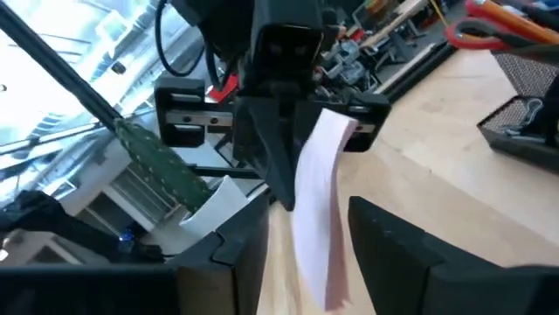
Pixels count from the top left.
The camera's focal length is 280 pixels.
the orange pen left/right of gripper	Right
